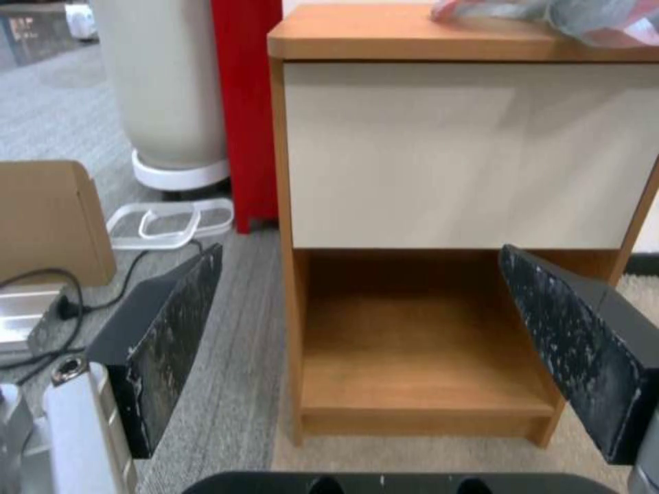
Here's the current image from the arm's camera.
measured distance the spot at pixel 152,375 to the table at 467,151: 12 inches
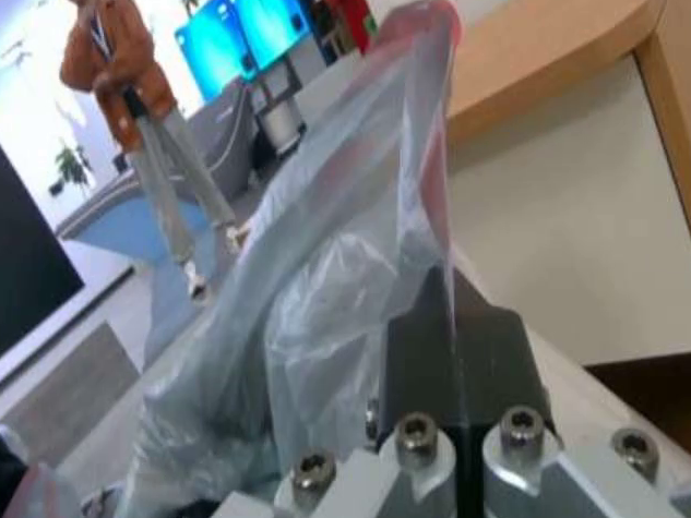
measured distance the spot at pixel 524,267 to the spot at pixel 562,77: 5 inches
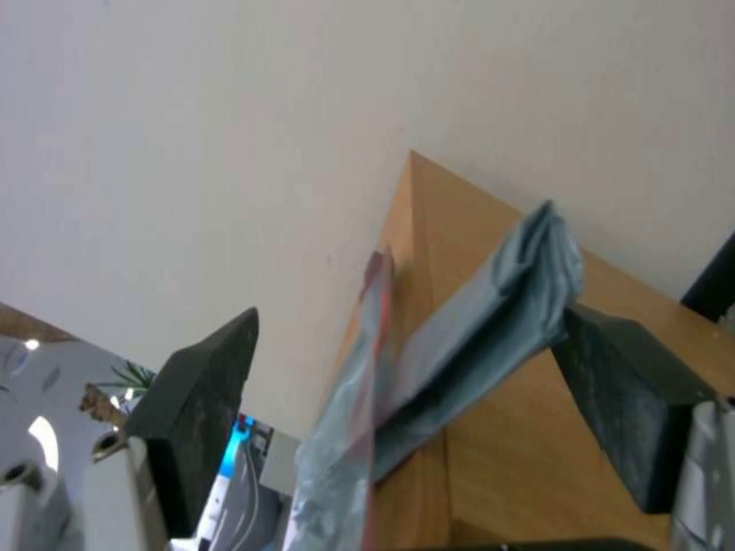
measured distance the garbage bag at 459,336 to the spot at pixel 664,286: 20 inches
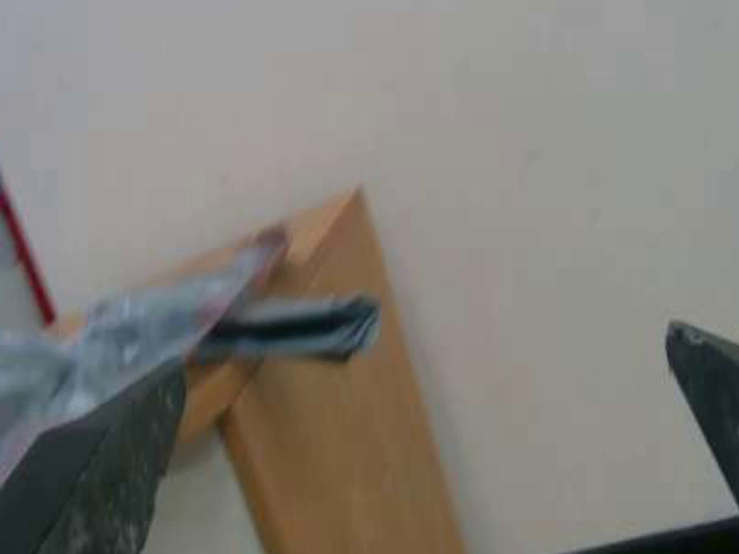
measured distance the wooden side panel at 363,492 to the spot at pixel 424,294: 10 inches
